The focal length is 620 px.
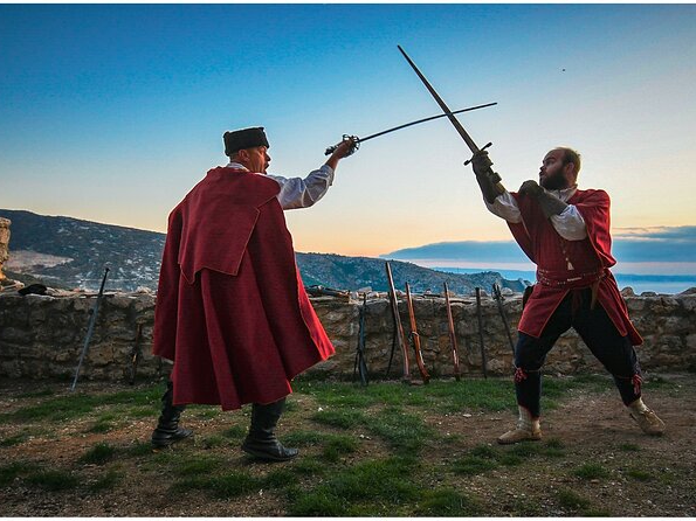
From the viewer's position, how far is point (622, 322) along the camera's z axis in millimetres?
3745

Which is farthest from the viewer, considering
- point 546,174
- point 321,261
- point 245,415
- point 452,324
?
point 321,261

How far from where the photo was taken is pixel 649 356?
6.27 m

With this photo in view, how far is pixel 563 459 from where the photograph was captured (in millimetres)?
3499

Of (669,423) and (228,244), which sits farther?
(669,423)

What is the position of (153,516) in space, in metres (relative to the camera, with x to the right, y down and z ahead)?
(-0.90, 1.19, 2.86)

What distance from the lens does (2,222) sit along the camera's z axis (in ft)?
27.6

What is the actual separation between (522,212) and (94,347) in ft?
15.2

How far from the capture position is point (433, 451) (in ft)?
12.2

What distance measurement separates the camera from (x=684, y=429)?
4.12 metres

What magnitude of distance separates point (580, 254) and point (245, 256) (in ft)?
6.58

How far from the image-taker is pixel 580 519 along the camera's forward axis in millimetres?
2616

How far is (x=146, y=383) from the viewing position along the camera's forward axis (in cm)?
616

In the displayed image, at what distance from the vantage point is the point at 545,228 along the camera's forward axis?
380 centimetres

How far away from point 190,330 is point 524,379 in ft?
6.85

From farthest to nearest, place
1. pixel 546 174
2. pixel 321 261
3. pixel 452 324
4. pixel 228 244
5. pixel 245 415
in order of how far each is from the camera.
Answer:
pixel 321 261
pixel 452 324
pixel 245 415
pixel 546 174
pixel 228 244

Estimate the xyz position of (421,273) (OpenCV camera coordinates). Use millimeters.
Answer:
(1647, 301, 13739)

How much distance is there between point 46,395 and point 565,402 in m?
4.66

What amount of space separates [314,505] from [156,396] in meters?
3.05

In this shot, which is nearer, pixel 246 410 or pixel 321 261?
pixel 246 410

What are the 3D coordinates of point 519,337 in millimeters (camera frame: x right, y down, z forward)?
(1101, 490, 3925)

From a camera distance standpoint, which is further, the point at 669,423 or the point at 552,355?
the point at 552,355

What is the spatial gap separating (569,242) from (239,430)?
247cm
